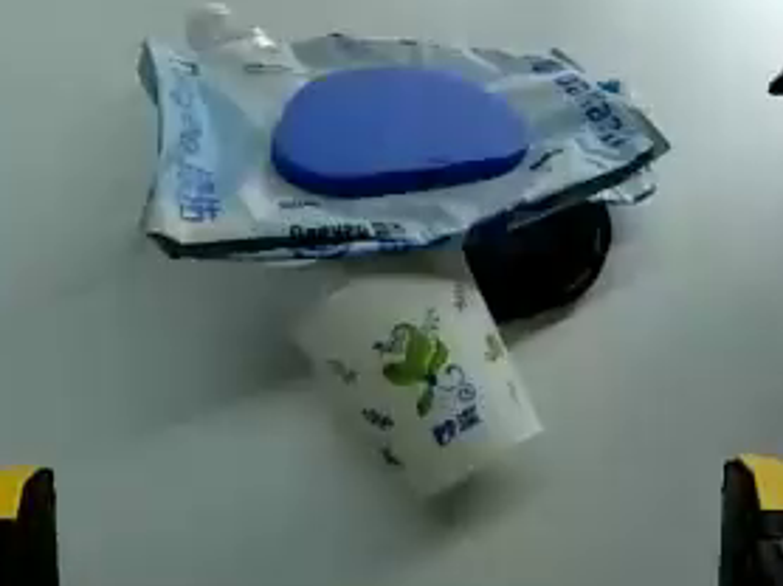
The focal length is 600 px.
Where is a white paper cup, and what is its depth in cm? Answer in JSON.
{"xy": [406, 350], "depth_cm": 19.5}
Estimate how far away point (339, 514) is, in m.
0.21
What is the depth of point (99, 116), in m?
0.33
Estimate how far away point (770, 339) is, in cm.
27.2
